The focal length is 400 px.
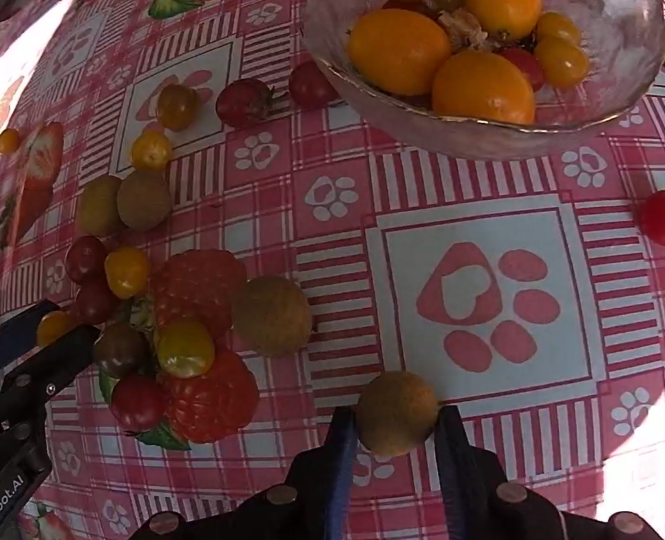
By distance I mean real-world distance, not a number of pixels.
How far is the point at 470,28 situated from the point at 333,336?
0.121 metres

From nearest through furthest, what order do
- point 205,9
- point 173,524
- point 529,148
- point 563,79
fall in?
1. point 173,524
2. point 529,148
3. point 563,79
4. point 205,9

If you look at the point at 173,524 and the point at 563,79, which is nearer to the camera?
the point at 173,524

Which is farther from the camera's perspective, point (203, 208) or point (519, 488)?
point (203, 208)

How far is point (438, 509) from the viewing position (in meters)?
0.106

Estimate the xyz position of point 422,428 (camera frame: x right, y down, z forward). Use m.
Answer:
(0.025, 0.046, 0.105)

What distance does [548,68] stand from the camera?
12.0 centimetres

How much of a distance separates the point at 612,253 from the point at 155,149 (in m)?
0.185

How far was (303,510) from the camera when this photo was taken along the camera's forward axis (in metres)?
0.071

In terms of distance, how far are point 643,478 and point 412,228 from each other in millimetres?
124

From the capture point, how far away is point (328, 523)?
0.222ft

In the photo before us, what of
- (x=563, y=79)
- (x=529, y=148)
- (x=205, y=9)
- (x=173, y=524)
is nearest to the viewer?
(x=173, y=524)

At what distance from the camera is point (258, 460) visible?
12.3cm

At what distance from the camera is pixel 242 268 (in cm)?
14.1

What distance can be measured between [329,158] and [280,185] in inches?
0.82

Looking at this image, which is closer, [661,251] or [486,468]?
[486,468]

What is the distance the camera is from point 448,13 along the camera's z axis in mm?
125

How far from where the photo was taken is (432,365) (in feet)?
0.389

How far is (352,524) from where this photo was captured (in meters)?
0.111

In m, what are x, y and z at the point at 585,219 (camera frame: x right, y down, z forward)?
(0.089, -0.021, 0.119)

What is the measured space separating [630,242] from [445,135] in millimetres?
81

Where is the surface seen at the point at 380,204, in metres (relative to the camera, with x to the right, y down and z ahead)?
(0.016, -0.023, 0.136)

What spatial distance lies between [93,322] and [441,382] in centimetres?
14.2
